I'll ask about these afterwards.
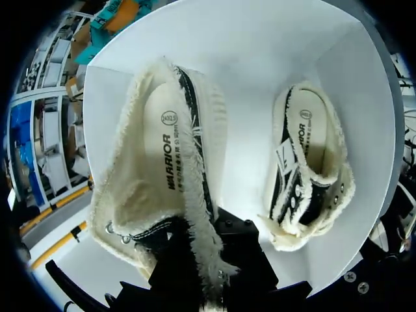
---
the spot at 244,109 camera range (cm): 18
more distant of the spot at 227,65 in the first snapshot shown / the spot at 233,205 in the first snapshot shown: spot at 233,205 in the first snapshot shown
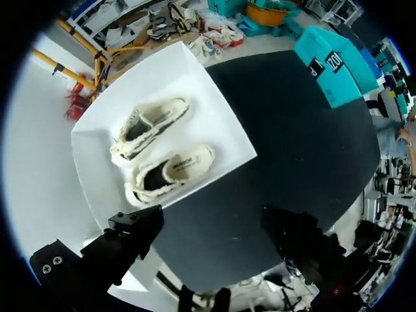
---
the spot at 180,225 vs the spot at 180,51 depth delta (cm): 11
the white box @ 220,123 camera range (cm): 34
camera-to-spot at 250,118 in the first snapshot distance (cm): 18
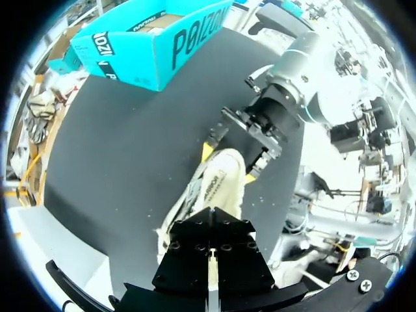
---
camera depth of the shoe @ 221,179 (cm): 25
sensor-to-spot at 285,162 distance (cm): 33
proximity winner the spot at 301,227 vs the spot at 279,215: spot at 279,215
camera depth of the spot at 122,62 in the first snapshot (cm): 20
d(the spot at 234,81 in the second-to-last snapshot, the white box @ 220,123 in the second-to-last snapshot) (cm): 14
